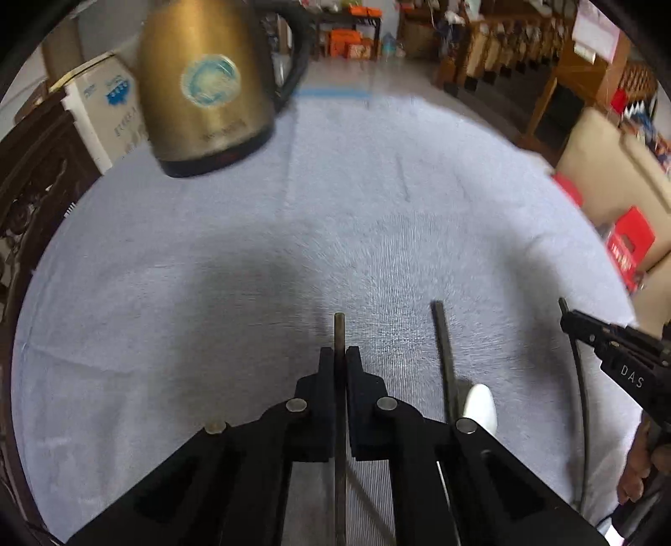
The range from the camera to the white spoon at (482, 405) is 136 millimetres.
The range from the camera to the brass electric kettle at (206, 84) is 171 millimetres.
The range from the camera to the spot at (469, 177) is 261 millimetres.
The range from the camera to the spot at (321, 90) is 361 millimetres.
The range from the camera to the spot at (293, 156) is 255 millimetres.
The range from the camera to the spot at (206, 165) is 236 millimetres.
